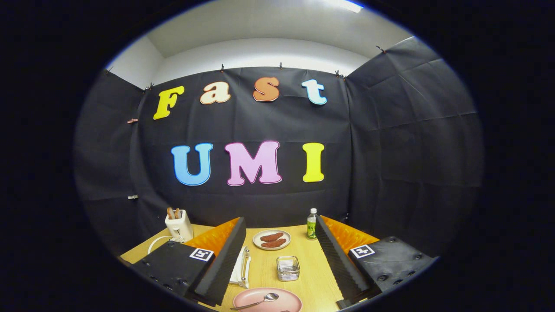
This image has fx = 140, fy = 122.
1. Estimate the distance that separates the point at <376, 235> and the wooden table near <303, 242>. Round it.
60 centimeters
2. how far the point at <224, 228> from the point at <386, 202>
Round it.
99 centimeters
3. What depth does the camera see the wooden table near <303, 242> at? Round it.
60 centimeters
